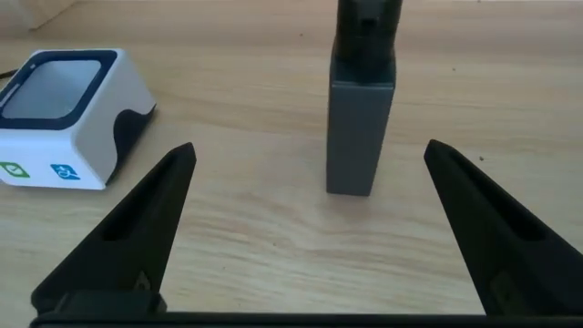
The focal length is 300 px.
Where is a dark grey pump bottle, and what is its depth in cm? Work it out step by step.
Position in the image: (363, 118)
Opposite edges: (329, 94), (391, 99)
Span in the image = sqrt((391 - 329)**2 + (99 - 94)**2) = 62 px
Physical span ~ 3.3 cm
Distance from the camera = focal length * physical span / span in the image = 300 * 3.3 / 62 = 16.0 cm
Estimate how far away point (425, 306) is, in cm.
18.1
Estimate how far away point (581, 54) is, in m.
0.333
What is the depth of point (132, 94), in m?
0.271
